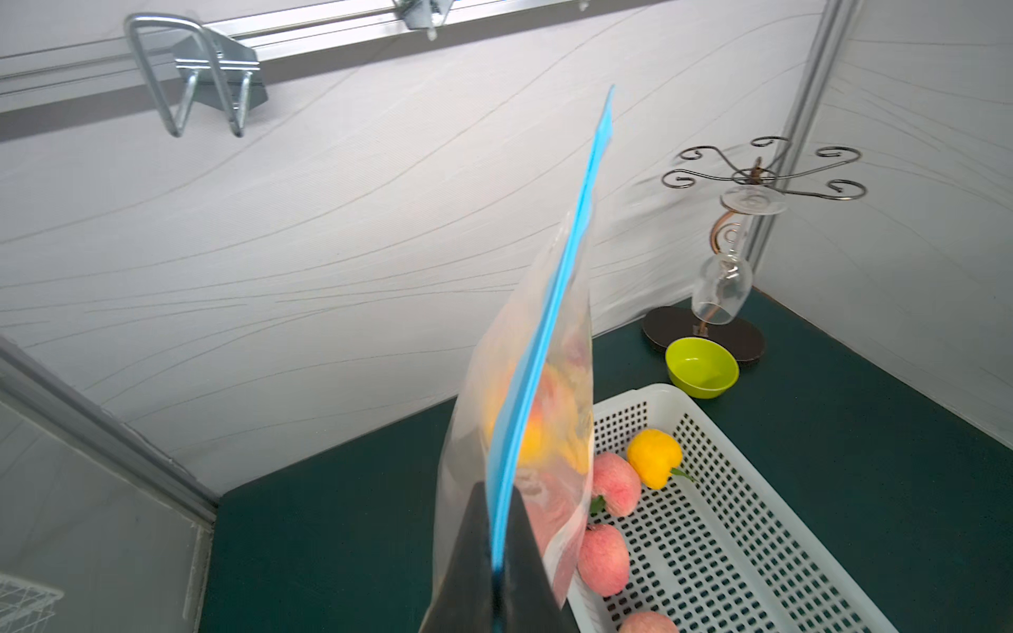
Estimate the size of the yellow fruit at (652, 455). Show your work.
Real size ≈ 6.9 cm
Edge pixels: (639, 476), (668, 434)
Apparent size = √((668 − 639)² + (476 − 434)²) = 51 px
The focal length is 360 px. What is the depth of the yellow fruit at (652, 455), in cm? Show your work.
Depth = focal length × real size / apparent size = 360 × 6.9 / 51 = 48.7 cm
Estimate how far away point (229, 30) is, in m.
0.298
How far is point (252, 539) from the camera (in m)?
0.548
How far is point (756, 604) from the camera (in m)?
0.424
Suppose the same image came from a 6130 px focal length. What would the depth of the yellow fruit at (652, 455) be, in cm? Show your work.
Depth = focal length × real size / apparent size = 6130 × 6.9 / 51 = 829.4 cm
